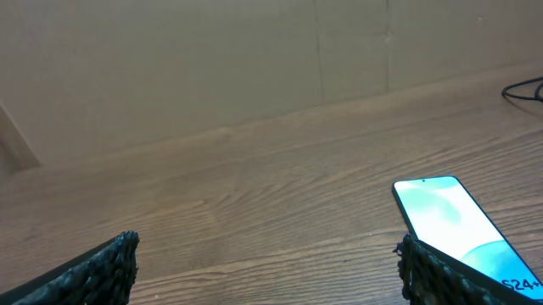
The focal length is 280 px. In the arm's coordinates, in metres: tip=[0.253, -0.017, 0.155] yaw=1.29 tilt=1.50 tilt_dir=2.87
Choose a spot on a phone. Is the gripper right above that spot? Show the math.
Phone: pixel (450, 223)
Where the gripper would land: below the picture
Gap right in the picture ≈ 0.158 m
Gap up in the picture ≈ 0.139 m
Picture right, in the arm's axes = (cos(yaw), sin(yaw)) = (cos(1.29), sin(1.29)) = (0.277, 0.961)
Picture up, in the arm's axes = (-sin(yaw), cos(yaw)) = (-0.961, 0.277)
Move = gap right * picture right + gap up * picture up = 0.158 * (0.277, 0.961) + 0.139 * (-0.961, 0.277) = (-0.090, 0.190) m
Goal = tip + move = (0.253, -0.017) + (-0.090, 0.190) = (0.163, 0.173) m
Distance to move = sqrt((-0.090)^2 + 0.190^2) = 0.210 m
Lined up (within 0.02 m)? 0.210 >= 0.02, so no
